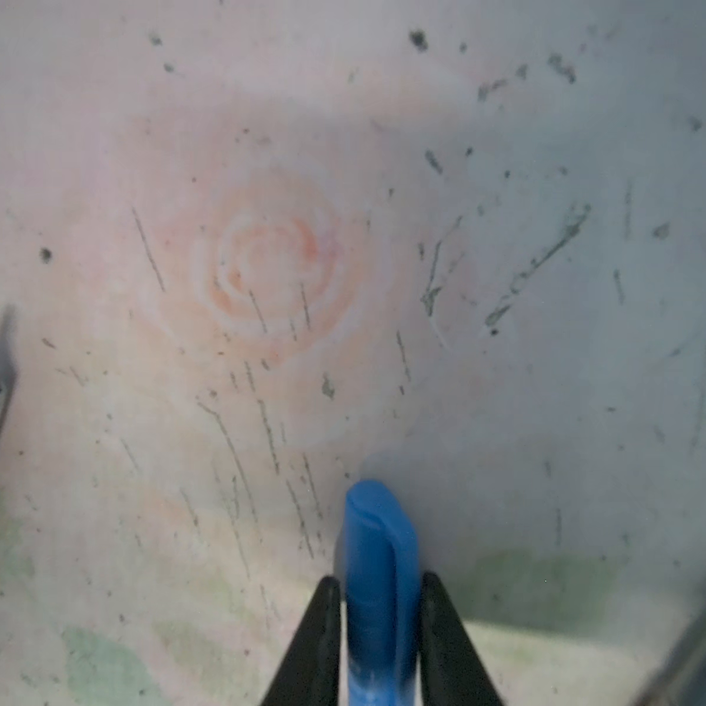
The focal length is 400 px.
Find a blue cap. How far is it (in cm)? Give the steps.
Position in the image: (380, 538)
Endpoints: (345, 594), (420, 591)
Apparent span = sqrt((420 - 345)**2 + (594 - 591)**2) = 75 px
Real span ~ 1.7 cm
Depth = focal length * real span / apparent span = 400 * 1.7 / 75 = 9.1 cm
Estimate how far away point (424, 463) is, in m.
0.09
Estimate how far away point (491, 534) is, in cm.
9.1
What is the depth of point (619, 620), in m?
0.09
